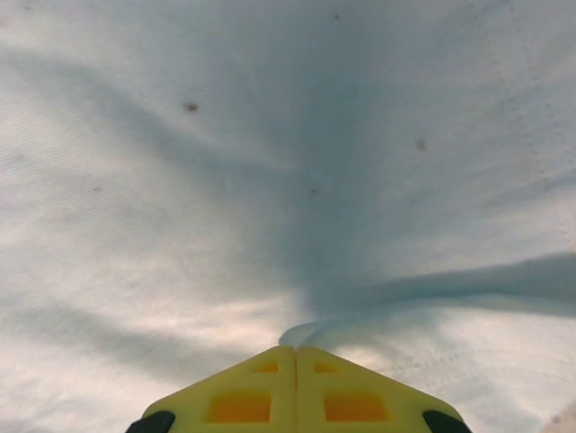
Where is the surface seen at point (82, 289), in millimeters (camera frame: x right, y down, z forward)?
(-60, 21, 117)

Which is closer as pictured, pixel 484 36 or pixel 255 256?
pixel 484 36

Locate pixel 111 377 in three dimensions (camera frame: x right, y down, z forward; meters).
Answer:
(-0.056, 0.051, 0.126)

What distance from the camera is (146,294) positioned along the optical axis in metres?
0.115

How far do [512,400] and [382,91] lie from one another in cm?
9.6

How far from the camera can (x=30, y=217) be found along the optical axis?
4.39 inches

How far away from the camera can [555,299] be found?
0.339ft

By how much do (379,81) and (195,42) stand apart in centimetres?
4.3

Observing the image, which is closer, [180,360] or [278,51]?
[278,51]

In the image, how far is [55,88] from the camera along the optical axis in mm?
99

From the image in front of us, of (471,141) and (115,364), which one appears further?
(115,364)

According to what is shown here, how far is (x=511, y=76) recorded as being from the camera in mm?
88

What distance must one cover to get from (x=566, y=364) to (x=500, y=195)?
5.4 centimetres

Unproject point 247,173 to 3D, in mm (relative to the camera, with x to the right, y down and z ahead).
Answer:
(-10, -11, 101)

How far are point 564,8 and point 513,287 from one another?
6.5cm

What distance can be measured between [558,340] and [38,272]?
148 mm

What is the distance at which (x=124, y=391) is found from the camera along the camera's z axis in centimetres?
12.7

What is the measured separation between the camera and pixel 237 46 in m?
0.092

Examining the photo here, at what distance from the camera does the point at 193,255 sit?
4.32 inches

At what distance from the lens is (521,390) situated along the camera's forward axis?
11.3cm
